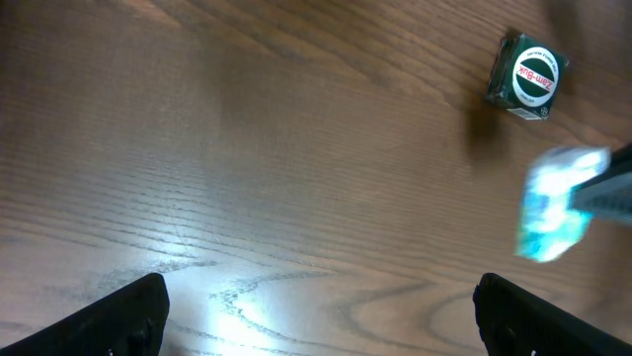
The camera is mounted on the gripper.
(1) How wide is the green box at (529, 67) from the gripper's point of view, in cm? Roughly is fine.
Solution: Around 7 centimeters
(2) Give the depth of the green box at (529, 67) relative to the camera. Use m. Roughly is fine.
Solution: Around 0.31 meters
